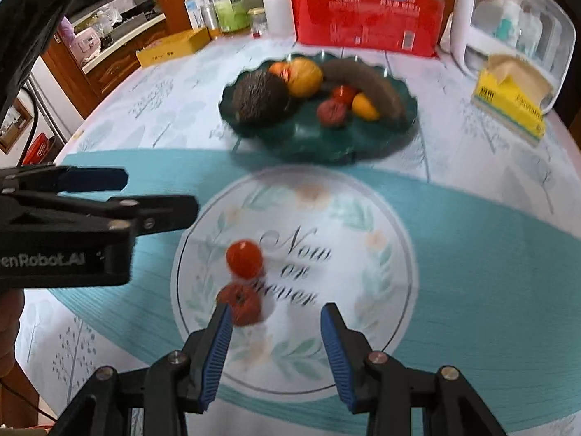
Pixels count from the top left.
[request] Is the width of the smaller tomato @ (x=244, y=256) shorter than 4.4 cm?
[reply] yep
[request] Toward the smaller tomato @ (x=244, y=256), does the dark green scalloped plate @ (x=296, y=137) need to move up or down in the image?
[reply] down
